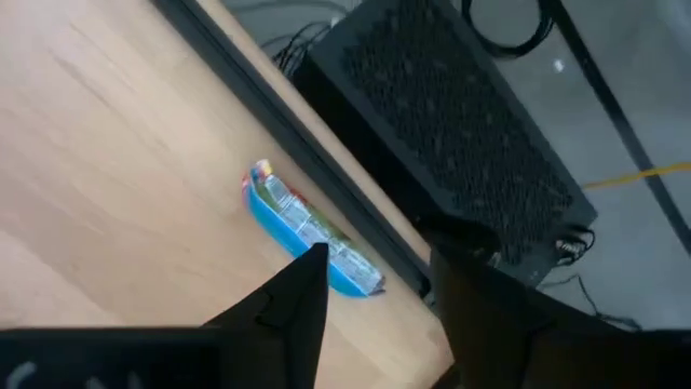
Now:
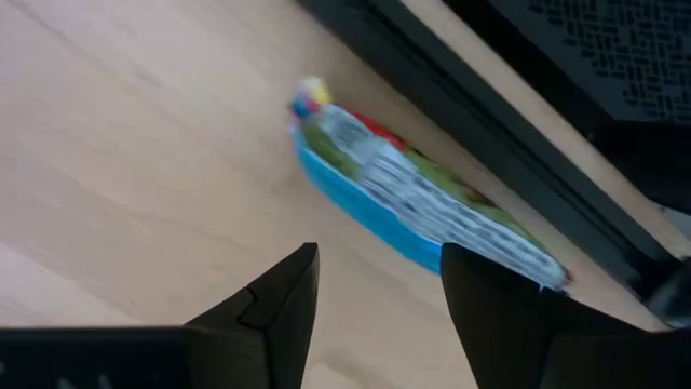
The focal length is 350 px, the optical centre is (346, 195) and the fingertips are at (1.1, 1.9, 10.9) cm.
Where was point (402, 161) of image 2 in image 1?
[303, 209]
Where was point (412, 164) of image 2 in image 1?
[309, 212]
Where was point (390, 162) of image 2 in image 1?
[297, 209]
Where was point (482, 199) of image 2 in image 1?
[343, 235]
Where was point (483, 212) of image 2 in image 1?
[344, 242]
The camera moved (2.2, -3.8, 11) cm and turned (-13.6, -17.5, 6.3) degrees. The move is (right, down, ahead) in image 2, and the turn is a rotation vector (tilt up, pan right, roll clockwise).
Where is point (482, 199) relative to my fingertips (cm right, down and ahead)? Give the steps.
In image 1: (343, 235)
Lens distortion: small
Without the rotation = (343, 235) rotated by (13.6, 17.5, -6.3) degrees = (453, 145)
Parallax in y = 145 - 199 = -54 px
Pixels from centre = 145 - 195 = -50 px
Depth = (focal length · move down - pixels from centre · move ahead) / parallax = (350 · (-3.8) - (-50) · 11) / (-54) = (-1330 - (-550)) / (-54) = -780 / (-54) = 14.4 cm
Right of the camera = (x - centre x) · depth / focal length = (482 - 346) · 14.4 / 350 = 5.6 cm
Down from the camera = (y - centre y) · depth / focal length = (199 - 195) · 14.4 / 350 = 0.2 cm
From the fingertips = (right, down, depth) - fingertips = (5.6, 0.2, 14.4) - (1.1, 1.9, 10.9) = (4.5, -1.7, 3.5) cm
Would the fingertips close on that exact spot? no
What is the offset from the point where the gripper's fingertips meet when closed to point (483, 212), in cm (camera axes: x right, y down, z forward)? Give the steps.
In image 1: (344, 242)
Lens distortion: small
Without the rotation = (344, 242) rotated by (13.6, 17.5, -6.3) degrees = (455, 152)
Parallax in y = 152 - 212 = -60 px
Pixels from centre = 152 - 195 = -43 px
Depth = (focal length · move down - pixels from centre · move ahead) / parallax = (350 · (-3.8) - (-43) · 11) / (-60) = (-1330 - (-473)) / (-60) = -857 / (-60) = 14.3 cm
Right of the camera = (x - centre x) · depth / focal length = (483 - 346) · 14.3 / 350 = 5.6 cm
Down from the camera = (y - centre y) · depth / focal length = (212 - 195) · 14.3 / 350 = 0.7 cm
From the fingertips = (right, down, depth) - fingertips = (5.6, 0.7, 14.3) - (1.1, 1.9, 10.9) = (4.5, -1.2, 3.4) cm
Would the fingertips close on that exact spot? no
